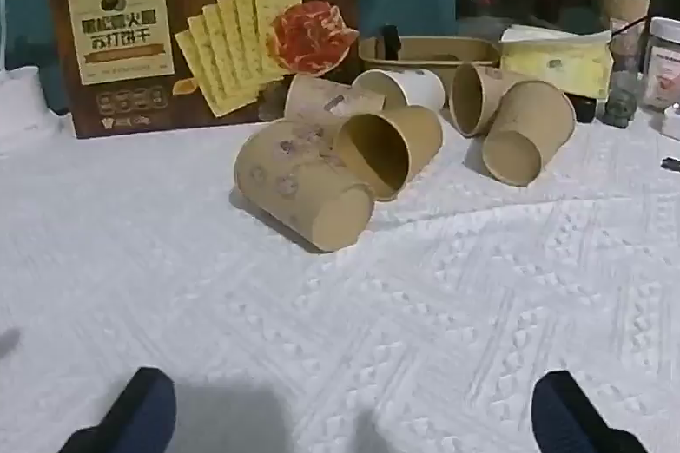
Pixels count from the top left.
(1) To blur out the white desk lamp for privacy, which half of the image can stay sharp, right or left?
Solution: right
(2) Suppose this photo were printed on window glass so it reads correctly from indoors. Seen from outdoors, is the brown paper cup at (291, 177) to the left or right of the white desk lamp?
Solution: left
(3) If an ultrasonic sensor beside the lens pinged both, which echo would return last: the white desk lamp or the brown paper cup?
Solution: the white desk lamp
